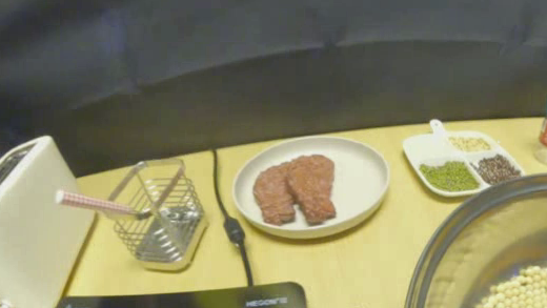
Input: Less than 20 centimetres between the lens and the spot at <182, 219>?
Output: No
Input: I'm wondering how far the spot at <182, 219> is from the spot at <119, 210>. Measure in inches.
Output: 3.2
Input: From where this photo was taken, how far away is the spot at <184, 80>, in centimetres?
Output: 54.0
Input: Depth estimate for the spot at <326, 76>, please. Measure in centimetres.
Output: 53.3
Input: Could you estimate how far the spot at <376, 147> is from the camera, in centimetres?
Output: 52.6
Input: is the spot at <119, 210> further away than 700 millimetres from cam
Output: No
